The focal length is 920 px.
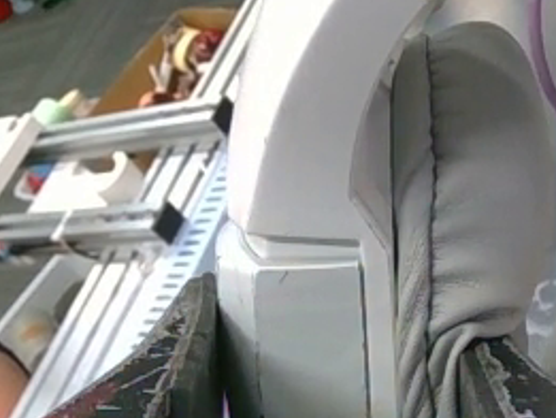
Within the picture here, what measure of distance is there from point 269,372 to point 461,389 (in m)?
0.03

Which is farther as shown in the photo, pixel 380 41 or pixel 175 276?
pixel 175 276

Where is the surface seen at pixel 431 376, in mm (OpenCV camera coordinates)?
(20, 22, 119)

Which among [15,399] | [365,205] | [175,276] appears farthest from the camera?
[15,399]

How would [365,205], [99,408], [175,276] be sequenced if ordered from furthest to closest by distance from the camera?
[175,276], [365,205], [99,408]

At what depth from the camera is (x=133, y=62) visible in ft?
9.15

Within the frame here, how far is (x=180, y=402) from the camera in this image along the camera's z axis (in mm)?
100

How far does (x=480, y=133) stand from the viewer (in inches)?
4.87

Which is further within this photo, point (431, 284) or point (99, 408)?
point (431, 284)

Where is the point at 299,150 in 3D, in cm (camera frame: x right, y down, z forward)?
(0.3, -0.7, 11.3)

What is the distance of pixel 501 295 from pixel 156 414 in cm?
5.3

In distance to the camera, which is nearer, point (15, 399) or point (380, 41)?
point (380, 41)

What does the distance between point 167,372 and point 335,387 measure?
0.095 ft

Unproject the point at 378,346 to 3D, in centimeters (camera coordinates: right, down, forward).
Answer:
(1.4, 1.8, 12.3)

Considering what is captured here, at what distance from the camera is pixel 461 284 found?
0.12 m

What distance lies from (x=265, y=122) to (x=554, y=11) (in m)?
0.63

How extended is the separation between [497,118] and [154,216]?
2.203ft

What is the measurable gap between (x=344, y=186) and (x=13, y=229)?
810 millimetres

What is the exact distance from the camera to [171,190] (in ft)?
2.75

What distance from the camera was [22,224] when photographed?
88.4 cm

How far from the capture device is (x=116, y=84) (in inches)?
109.52

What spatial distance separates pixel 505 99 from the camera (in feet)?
0.41

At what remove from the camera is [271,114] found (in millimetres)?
110
